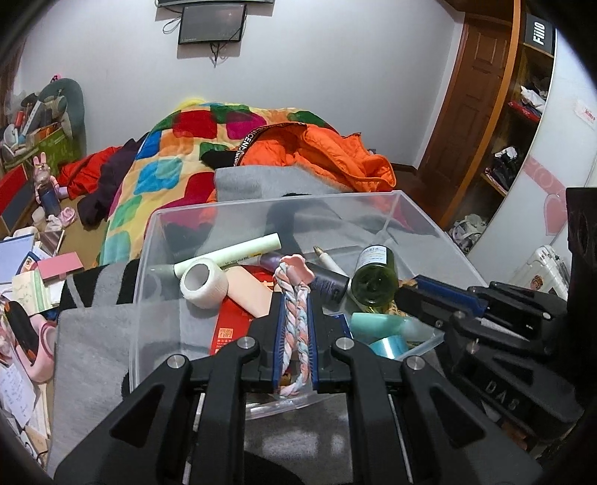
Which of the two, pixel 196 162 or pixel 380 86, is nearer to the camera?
pixel 196 162

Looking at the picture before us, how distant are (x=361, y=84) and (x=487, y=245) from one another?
149.9 cm

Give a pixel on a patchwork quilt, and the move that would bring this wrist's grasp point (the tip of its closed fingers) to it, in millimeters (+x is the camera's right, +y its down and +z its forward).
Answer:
(179, 164), offset (-319, -240, 402)

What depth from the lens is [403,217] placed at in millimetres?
240

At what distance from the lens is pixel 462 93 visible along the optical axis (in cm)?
138.0

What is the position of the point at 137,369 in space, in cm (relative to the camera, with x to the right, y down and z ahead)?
(-7.9, 6.3, 7.8)

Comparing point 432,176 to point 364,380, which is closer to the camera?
point 364,380

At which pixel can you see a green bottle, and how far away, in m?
(375, 280), 0.178 m

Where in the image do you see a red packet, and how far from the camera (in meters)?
(231,321), 0.166 meters

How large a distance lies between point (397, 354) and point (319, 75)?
179.7cm

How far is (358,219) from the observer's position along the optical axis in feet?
0.793

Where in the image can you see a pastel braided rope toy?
(295, 328)

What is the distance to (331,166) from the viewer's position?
1.483 feet

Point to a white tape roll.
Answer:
(203, 282)

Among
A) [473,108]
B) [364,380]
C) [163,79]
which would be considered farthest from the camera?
[473,108]

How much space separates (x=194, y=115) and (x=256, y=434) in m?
0.821

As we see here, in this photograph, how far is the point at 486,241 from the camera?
1.025 metres

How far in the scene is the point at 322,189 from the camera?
1.361 feet

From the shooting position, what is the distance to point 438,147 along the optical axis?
6.065 feet

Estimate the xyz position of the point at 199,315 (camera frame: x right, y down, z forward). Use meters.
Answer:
(-0.088, 0.066, 0.181)

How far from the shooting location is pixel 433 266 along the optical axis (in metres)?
0.206

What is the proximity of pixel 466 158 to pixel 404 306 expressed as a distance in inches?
85.47

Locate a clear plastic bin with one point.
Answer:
(429, 224)
